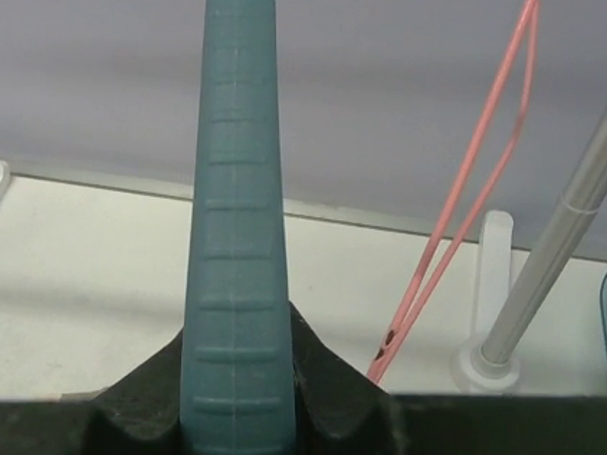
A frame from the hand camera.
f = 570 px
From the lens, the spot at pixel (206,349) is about 7.4 cm away.
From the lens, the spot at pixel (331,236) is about 65.6 cm away.
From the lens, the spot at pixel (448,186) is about 64.1 cm away.
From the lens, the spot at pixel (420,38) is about 50.3 cm away.
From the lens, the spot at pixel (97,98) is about 61.8 cm away.
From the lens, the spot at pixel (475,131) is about 56.6 cm away.
